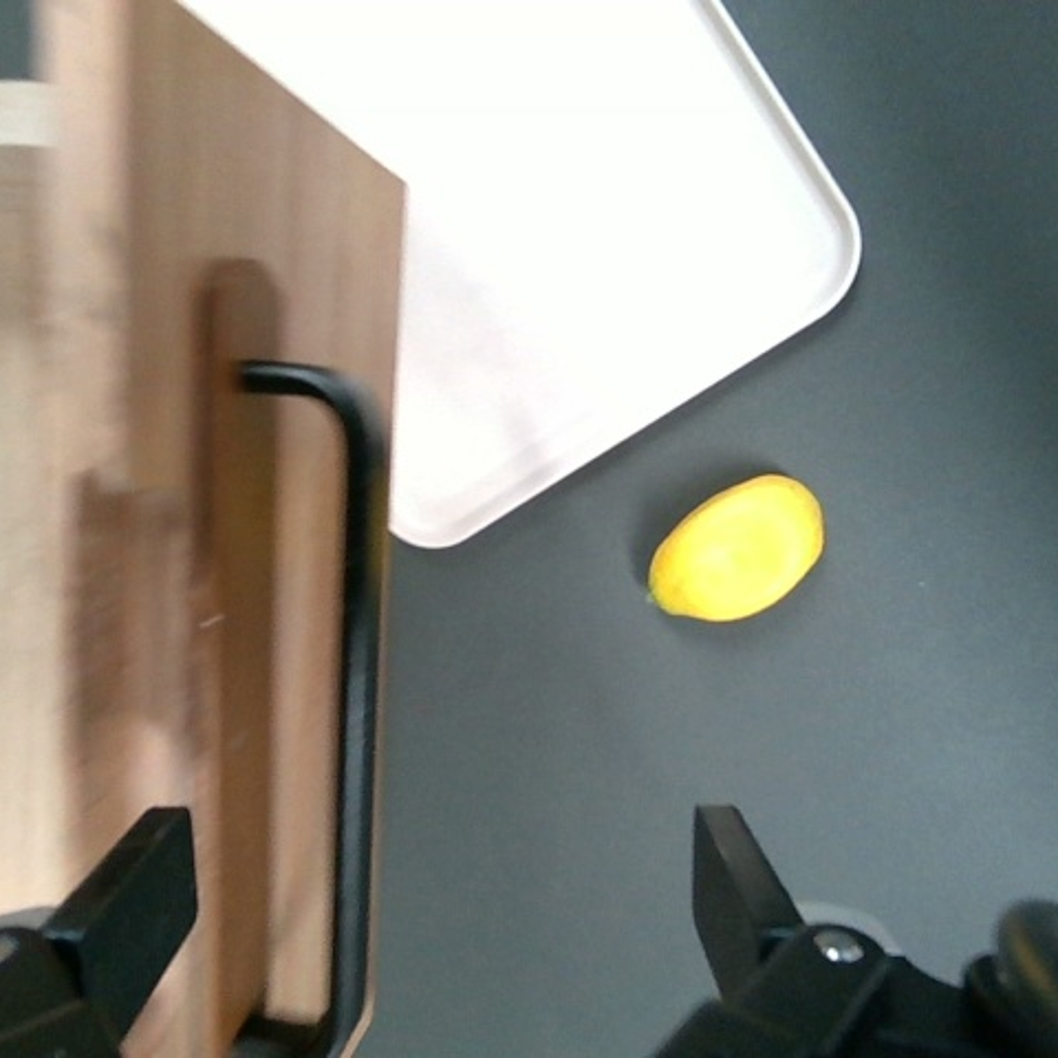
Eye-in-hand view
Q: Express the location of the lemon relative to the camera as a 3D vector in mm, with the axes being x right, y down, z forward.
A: [112, 9, 382]
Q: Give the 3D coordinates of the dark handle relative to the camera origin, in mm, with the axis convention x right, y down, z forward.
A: [-28, 36, 171]
